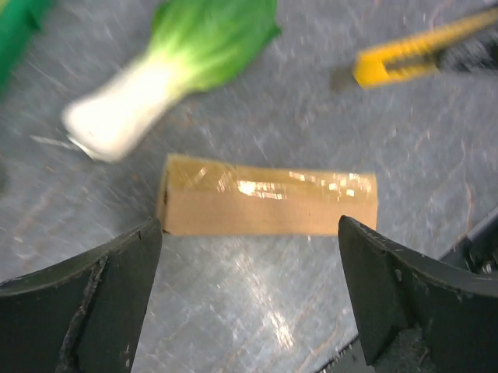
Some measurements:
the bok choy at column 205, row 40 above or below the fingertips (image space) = above
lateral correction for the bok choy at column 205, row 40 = left
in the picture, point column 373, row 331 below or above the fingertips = below
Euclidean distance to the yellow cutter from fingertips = 12.3cm
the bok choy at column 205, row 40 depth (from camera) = 26.9cm
